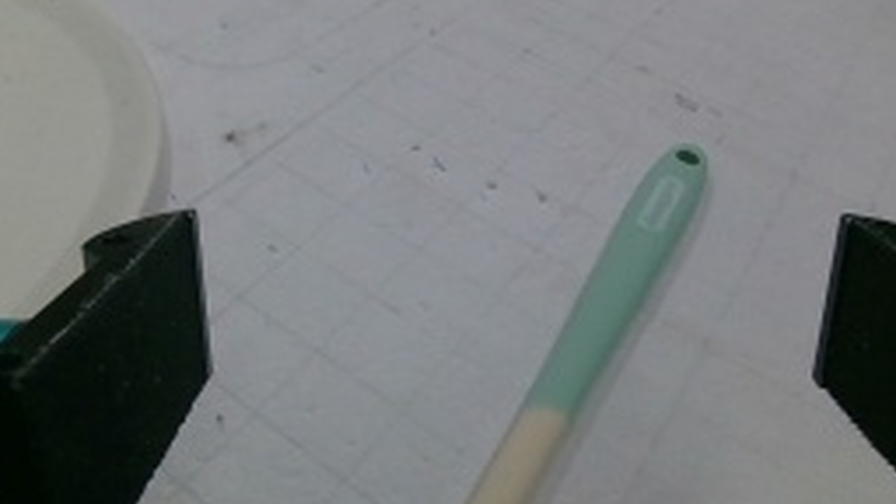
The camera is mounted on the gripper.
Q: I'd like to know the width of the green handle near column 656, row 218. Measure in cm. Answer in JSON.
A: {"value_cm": 1.5}
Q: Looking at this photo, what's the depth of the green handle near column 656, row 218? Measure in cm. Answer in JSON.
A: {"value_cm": 20.8}
